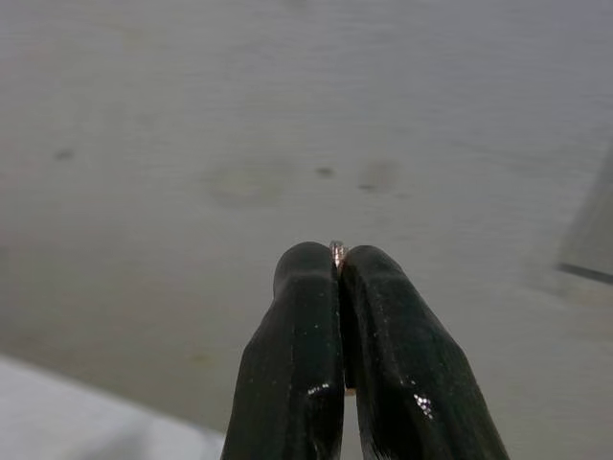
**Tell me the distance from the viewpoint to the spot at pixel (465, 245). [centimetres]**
I'd estimate 25.7 centimetres.

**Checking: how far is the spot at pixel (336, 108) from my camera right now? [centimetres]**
Somewhere near 24.9 centimetres.

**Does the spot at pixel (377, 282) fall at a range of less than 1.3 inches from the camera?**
nope

